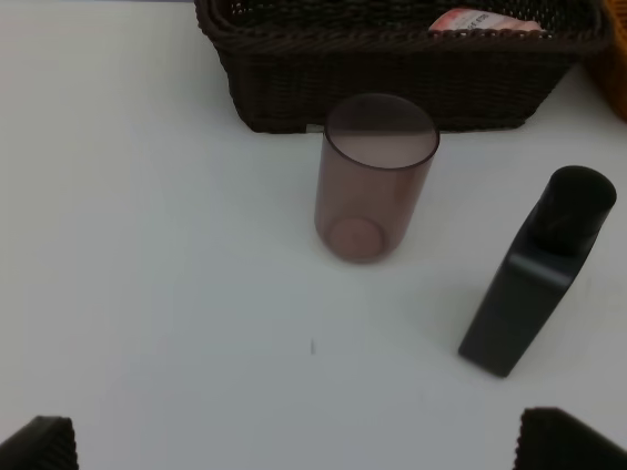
Query: Could you figure out which of the dark basket at pixel (x=395, y=79) and the mauve cup at pixel (x=374, y=176) is farther away? Use a full sentence.
Result: Comparing the mauve cup at pixel (x=374, y=176) and the dark basket at pixel (x=395, y=79), the more distant object is the dark basket.
Query: Tell me if the mauve cup at pixel (x=374, y=176) would slide into a 3 cm opening without touching the sides.
Result: No
Query: How much does the mauve cup at pixel (x=374, y=176) measure along its longest side? [cm] Use a full sentence.
Result: Taking its longest dimension, the mauve cup at pixel (x=374, y=176) measures about 11.2 cm.
Query: Work out how far the table at pixel (x=83, y=222) is from the camera's viewpoint. [cm] Use a full sentence.
Result: Seen from the camera, the table at pixel (x=83, y=222) lies at a depth of 46.7 cm.
Query: Estimate the true distance between the dark basket at pixel (x=395, y=79) and the mauve cup at pixel (x=374, y=176). [cm] Use a full sentence.
Result: The distance separating the dark basket at pixel (x=395, y=79) and the mauve cup at pixel (x=374, y=176) is roughly 12.6 cm.
